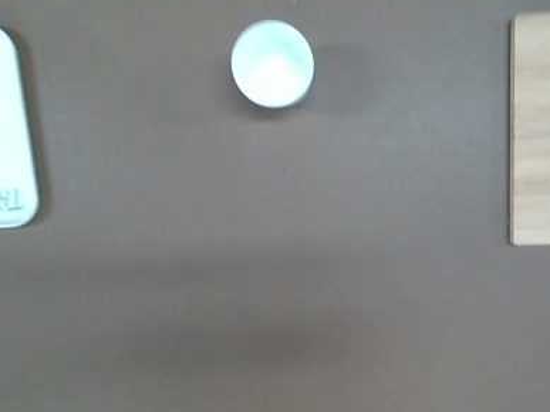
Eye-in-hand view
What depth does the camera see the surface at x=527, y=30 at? The surface at x=527, y=30 sits about 0.56 metres away.
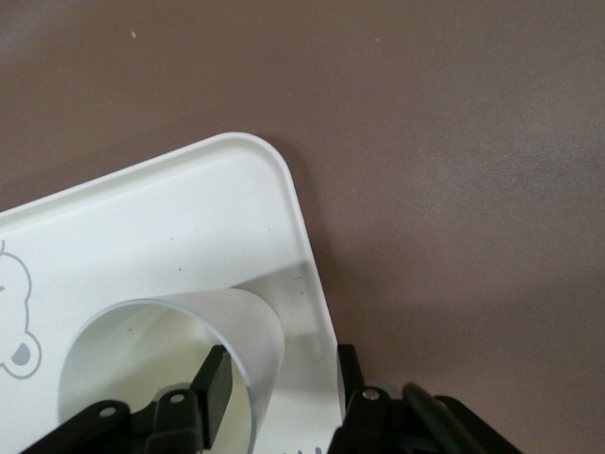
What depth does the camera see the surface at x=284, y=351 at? The surface at x=284, y=351 sits about 0.20 metres away.
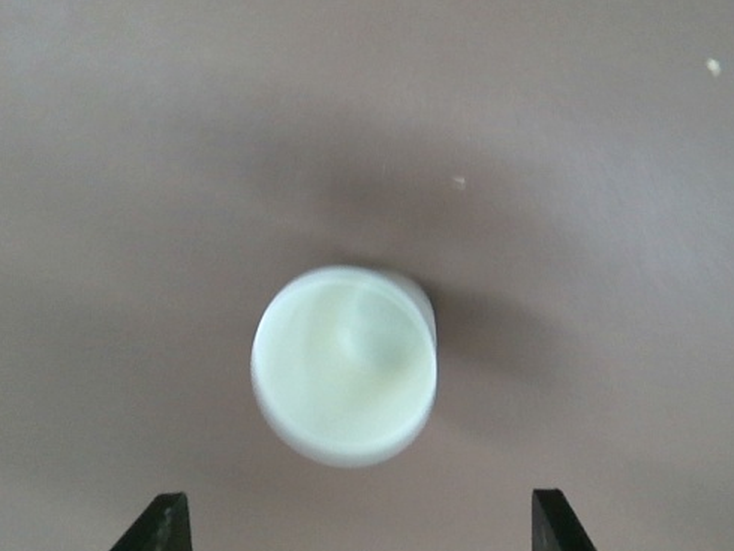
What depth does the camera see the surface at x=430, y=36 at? The surface at x=430, y=36 sits about 0.29 metres away.
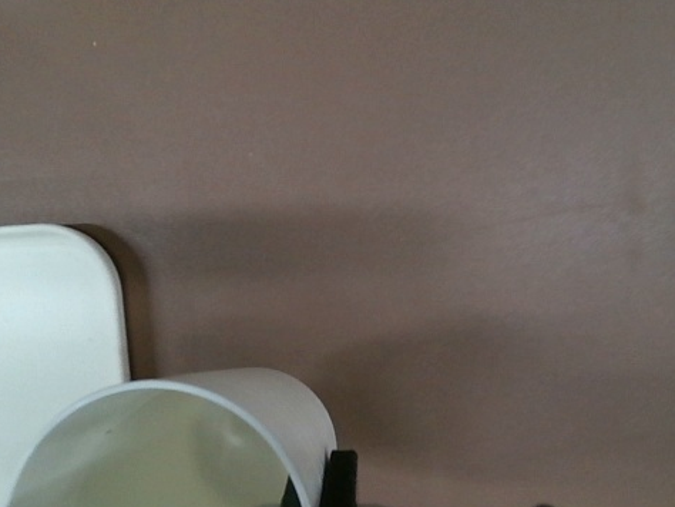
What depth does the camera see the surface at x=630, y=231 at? The surface at x=630, y=231 sits about 0.23 metres away.
